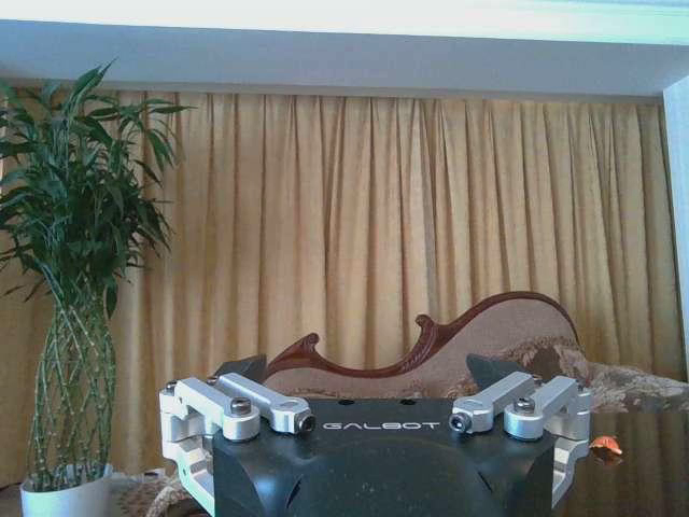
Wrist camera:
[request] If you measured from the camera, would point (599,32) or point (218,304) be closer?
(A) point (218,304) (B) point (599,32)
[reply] B
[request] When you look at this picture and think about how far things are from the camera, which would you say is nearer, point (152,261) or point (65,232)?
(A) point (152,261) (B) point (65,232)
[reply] B
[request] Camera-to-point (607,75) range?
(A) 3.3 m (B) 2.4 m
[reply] B
